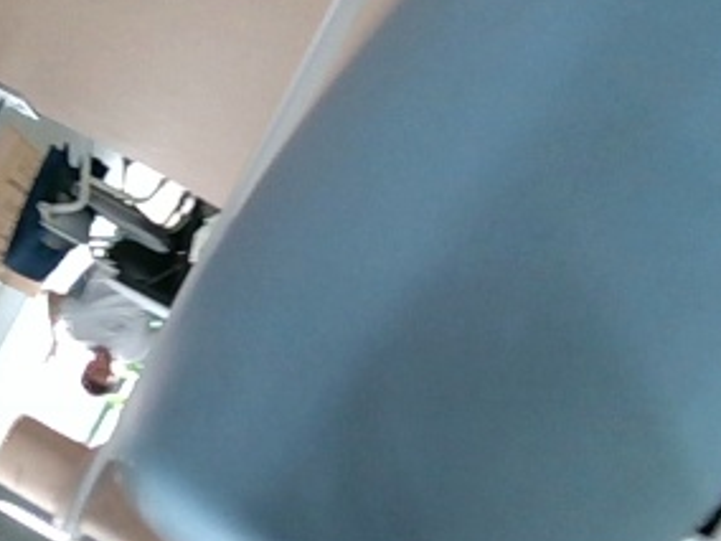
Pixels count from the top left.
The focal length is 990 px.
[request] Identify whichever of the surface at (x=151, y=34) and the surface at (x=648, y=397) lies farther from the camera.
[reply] the surface at (x=151, y=34)
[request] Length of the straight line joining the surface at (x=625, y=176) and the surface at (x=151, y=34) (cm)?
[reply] 44.0cm
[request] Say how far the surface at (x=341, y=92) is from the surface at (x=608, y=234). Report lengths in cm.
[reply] 4.0cm
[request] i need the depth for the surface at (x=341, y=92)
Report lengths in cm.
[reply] 13.5cm
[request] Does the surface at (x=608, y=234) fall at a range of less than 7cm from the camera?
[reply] no
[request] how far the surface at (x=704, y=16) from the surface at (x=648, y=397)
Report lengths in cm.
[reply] 4.7cm
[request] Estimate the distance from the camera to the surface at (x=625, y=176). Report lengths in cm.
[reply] 12.4cm
